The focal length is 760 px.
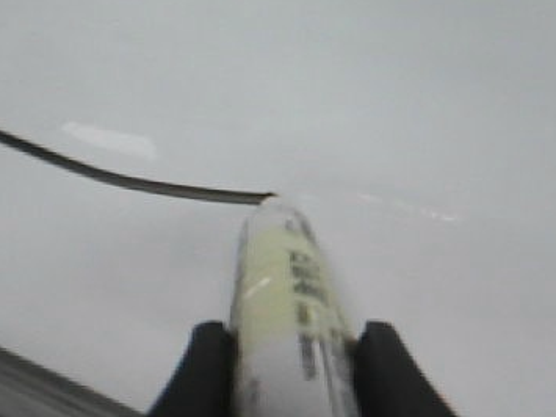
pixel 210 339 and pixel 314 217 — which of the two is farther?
pixel 314 217

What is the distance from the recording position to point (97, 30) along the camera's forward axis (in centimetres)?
19.6

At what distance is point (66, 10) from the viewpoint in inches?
7.81

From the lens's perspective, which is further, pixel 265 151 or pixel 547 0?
pixel 265 151

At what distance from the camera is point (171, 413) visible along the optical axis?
0.089m

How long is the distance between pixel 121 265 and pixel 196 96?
1.89 inches

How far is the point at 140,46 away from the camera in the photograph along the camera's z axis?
19.2cm

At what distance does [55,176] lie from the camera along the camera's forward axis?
20.4cm

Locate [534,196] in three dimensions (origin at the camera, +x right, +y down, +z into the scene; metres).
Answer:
(0.054, -0.002, 0.161)

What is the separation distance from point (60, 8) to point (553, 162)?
0.419 feet

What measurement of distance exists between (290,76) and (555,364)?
8.6cm

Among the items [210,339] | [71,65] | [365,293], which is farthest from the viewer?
[71,65]

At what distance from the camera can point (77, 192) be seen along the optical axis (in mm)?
202

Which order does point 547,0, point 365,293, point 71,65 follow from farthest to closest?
point 71,65 → point 365,293 → point 547,0

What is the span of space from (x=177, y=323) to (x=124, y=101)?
58 millimetres

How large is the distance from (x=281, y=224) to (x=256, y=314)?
61 mm

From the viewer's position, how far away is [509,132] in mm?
161

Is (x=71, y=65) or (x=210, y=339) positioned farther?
(x=71, y=65)

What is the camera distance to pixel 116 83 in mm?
195

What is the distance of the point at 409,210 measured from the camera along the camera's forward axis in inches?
6.72

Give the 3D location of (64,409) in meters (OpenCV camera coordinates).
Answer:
(-0.055, 0.052, 0.204)

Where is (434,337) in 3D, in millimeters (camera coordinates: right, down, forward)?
(35, 29, 171)
